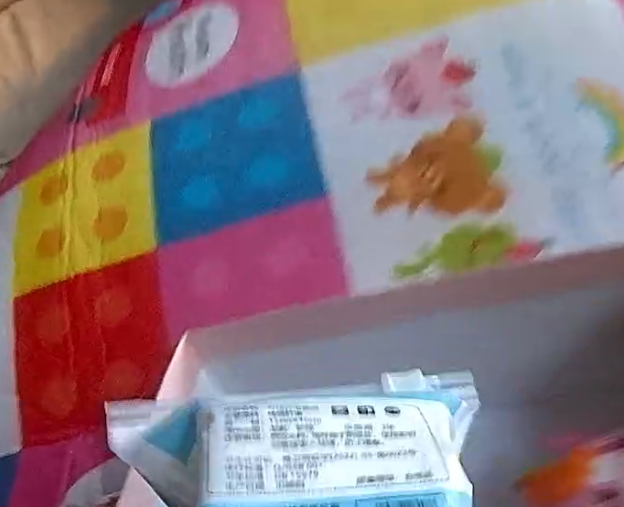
sensor-to-point at <177, 315> distance: 35.3 cm.
measured depth of the point at <69, 36>: 113.5 cm.
the point at <210, 15> depth estimate: 47.2 cm.
est. distance the point at <57, 37> to the point at <414, 182>: 100.7 cm.
the point at <177, 315> to the point at <69, 36> straight line: 96.3 cm.
est. distance the point at <186, 315> to the point at <384, 5>: 22.9 cm.
camera-to-point at <57, 37> distance: 113.9 cm.
